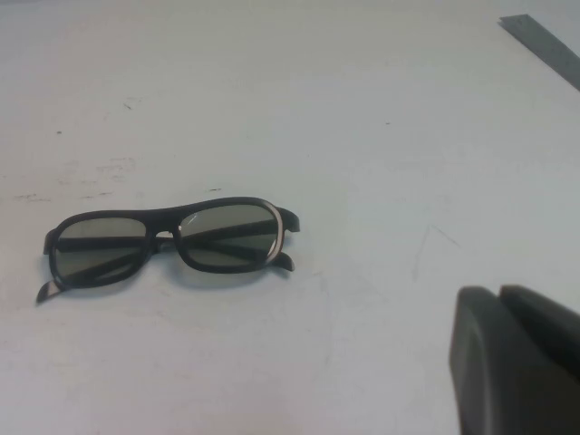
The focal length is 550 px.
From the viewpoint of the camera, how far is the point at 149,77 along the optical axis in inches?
19.59

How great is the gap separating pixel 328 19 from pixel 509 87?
0.207 meters

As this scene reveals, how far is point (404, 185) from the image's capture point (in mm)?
368

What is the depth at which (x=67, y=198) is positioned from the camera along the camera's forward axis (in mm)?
381

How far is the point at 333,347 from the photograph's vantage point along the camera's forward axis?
0.278 m

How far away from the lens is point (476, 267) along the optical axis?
310mm

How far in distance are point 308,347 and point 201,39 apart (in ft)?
1.246

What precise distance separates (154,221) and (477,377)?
0.819ft

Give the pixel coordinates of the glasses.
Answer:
[168,239]

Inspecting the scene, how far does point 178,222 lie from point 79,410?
4.39 inches

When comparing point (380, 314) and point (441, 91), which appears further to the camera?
point (441, 91)

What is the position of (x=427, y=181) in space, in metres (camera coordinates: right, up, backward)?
(0.093, 0.032, -0.369)

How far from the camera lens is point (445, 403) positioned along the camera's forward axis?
0.824 feet

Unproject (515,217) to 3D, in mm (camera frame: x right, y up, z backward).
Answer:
(138, 7, -337)

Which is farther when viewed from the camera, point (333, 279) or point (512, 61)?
point (512, 61)

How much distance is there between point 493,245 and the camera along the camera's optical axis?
322 mm

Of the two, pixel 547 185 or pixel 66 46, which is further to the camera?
pixel 66 46

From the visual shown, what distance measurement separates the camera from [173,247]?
0.338 meters
